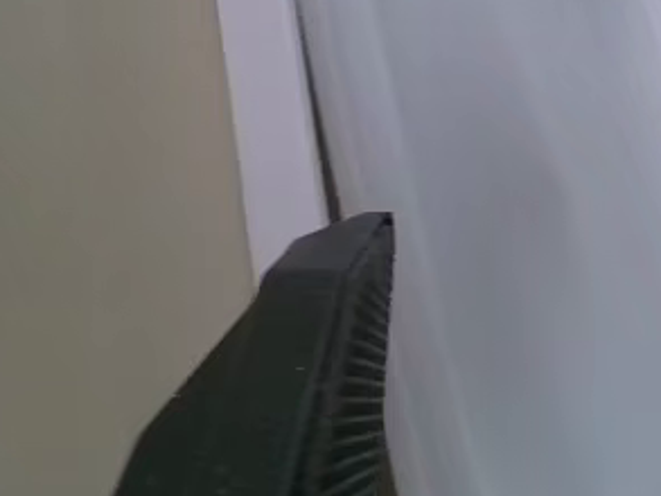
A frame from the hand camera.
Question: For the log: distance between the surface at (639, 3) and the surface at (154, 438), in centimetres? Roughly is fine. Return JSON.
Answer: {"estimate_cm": 15}

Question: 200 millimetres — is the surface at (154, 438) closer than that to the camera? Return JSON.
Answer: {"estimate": true}

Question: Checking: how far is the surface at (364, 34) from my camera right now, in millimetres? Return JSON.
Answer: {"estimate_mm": 138}

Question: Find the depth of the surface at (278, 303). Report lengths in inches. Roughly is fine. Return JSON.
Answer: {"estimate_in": 3}

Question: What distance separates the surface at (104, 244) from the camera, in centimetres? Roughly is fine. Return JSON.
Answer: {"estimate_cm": 12}

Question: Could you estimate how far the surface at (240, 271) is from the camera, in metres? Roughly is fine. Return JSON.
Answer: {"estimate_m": 0.13}

